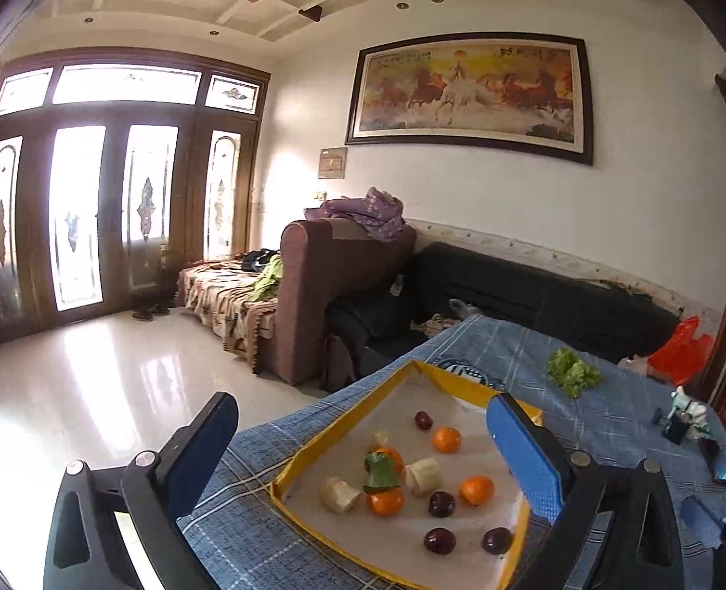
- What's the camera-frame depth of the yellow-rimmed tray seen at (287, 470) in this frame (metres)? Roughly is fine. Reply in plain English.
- 0.2 meters, roughly.
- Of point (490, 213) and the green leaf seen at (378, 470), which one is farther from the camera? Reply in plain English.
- Point (490, 213) is the more distant one.
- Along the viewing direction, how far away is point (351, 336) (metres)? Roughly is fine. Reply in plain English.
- Maybe 1.5 meters.
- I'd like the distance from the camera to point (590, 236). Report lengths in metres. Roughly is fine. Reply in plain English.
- About 1.4 meters.
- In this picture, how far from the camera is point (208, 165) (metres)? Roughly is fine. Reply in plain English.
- It's roughly 2.6 meters from the lens.
